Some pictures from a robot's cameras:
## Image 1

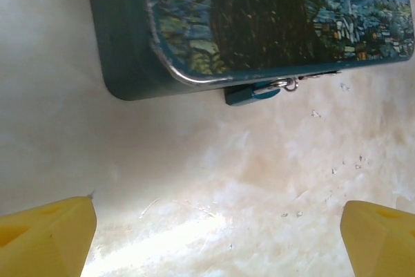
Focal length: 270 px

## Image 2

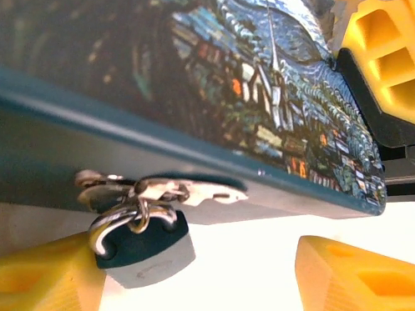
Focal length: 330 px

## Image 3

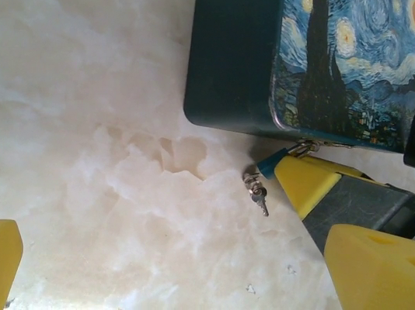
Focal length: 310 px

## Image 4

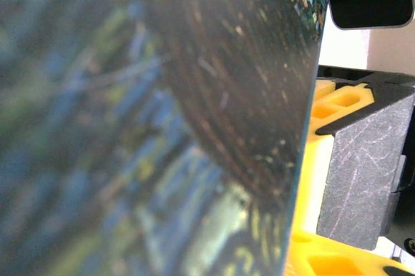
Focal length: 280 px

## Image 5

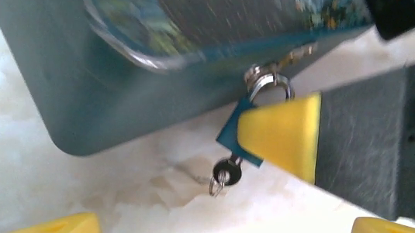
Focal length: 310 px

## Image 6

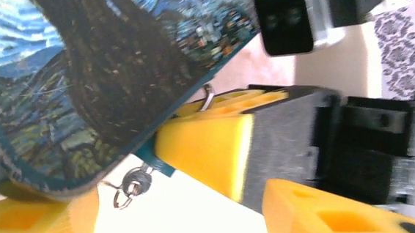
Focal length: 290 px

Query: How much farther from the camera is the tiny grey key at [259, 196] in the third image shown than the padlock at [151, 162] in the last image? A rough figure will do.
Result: 126 millimeters
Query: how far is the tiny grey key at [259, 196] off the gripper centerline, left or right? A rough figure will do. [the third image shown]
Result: Right: 69 millimeters
